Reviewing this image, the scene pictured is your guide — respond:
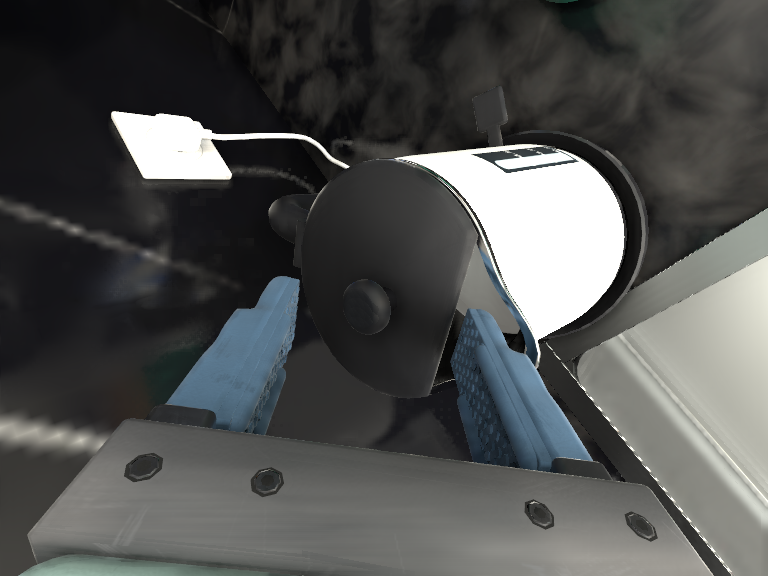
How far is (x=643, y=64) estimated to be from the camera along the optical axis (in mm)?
265

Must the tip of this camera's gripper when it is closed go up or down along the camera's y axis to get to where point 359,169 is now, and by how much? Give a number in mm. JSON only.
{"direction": "up", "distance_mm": 69}

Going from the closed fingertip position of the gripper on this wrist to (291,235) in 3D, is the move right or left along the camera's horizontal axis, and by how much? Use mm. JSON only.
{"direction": "left", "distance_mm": 57}

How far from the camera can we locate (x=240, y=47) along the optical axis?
0.558 meters

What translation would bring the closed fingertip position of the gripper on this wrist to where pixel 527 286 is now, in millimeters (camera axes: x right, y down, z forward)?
(65, -15, 10)

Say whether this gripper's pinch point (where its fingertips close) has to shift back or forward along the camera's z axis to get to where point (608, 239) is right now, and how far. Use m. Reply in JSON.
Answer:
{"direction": "forward", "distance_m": 0.087}

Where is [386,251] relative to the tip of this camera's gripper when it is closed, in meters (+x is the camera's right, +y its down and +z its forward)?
(0.003, -0.031, 0.011)

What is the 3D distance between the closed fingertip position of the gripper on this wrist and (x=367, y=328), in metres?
0.006

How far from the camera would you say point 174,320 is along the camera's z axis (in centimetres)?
27.4

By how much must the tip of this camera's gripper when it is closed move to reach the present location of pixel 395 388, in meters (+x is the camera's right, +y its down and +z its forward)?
(0.008, 0.036, 0.031)

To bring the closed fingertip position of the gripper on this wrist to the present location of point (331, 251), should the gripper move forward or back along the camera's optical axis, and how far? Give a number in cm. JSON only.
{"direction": "forward", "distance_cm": 3.5}

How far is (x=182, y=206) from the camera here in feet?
1.115

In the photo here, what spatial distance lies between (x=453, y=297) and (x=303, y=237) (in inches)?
3.86

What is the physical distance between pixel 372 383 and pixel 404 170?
109 mm

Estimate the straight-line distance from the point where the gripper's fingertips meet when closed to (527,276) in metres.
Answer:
0.069

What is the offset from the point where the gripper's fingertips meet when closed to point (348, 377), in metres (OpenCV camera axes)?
(-0.030, 0.065, 0.176)

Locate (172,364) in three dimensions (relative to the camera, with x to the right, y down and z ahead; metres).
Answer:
(-0.147, 0.053, 0.255)

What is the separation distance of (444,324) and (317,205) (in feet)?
0.301

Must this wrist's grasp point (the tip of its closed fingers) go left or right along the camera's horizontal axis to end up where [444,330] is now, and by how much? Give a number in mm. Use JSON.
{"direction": "right", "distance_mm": 28}

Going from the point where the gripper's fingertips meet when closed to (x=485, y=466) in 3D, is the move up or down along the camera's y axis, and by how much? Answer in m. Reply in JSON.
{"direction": "down", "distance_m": 0.017}
